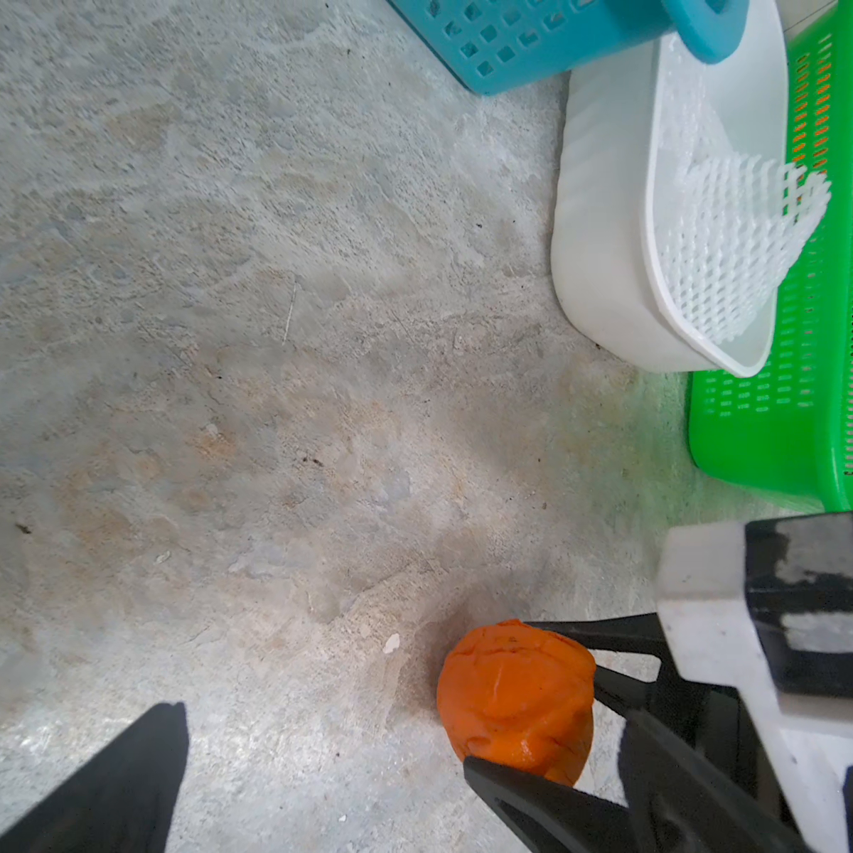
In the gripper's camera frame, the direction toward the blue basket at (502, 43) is up.
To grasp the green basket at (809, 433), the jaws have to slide right.
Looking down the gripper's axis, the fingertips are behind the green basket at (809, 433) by 197 millimeters.
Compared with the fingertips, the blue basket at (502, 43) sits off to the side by 39 millimeters right.
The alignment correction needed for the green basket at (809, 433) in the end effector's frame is 242 millimeters right and 34 millimeters down.
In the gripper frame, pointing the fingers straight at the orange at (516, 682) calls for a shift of 42 millimeters right and 72 millimeters down.
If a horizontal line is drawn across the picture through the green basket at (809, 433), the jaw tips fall below it.
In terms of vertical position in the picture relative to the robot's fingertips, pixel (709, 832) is further down.
